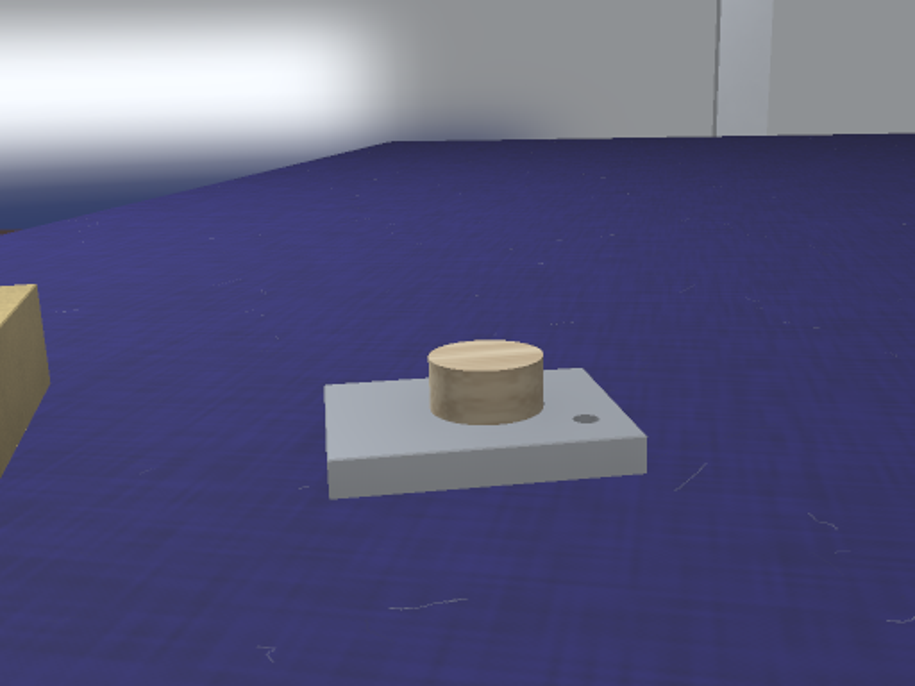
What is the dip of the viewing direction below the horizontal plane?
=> 15 degrees
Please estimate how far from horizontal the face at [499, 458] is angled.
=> 89 degrees
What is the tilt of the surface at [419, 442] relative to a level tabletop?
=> 0 degrees
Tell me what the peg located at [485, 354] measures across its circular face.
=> 3.5 cm
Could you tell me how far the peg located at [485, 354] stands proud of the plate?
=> 1.6 cm
